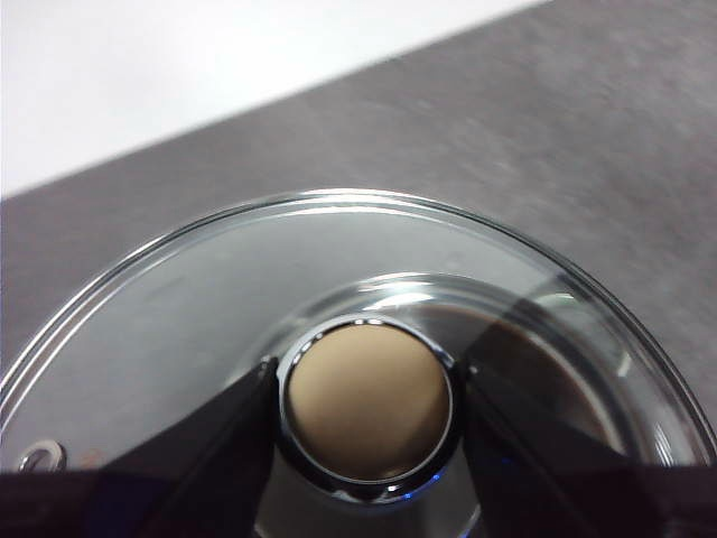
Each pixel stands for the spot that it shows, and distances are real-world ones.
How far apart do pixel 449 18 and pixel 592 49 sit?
20.7cm

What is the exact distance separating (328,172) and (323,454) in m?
0.547

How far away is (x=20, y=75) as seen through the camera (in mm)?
556

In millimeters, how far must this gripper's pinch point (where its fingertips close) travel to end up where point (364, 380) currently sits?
22

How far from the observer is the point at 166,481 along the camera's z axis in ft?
0.242

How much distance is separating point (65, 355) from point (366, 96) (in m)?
0.602

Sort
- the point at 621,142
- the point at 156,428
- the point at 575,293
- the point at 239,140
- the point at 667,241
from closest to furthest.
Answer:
the point at 575,293, the point at 156,428, the point at 667,241, the point at 621,142, the point at 239,140

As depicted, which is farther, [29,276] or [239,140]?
[239,140]

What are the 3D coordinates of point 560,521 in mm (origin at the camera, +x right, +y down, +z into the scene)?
(29, 37, 75)

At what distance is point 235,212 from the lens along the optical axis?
0.693 ft

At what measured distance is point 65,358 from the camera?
7.57 inches

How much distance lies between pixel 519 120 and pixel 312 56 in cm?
29.1

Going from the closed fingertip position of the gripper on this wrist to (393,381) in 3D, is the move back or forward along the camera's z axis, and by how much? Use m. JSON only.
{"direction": "back", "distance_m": 0.022}

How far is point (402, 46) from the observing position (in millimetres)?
746

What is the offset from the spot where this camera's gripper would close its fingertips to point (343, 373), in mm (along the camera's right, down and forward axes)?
(-5, -4, -20)

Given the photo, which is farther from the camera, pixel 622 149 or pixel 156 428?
pixel 622 149

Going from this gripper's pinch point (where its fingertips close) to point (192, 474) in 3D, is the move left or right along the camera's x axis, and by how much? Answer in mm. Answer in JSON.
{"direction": "left", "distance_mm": 27}

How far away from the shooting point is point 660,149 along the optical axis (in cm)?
59.3

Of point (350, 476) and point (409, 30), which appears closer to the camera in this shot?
point (350, 476)

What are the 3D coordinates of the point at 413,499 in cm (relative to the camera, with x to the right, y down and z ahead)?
(1.0, 4.9, 10.8)

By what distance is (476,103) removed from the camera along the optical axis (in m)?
0.679

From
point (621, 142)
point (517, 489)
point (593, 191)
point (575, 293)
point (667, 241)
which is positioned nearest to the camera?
point (517, 489)

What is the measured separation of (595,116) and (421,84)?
233mm

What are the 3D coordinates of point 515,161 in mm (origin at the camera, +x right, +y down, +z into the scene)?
(176, -127, 602)

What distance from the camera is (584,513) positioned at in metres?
0.069

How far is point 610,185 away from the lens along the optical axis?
0.566 m

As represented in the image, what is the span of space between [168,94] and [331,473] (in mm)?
649
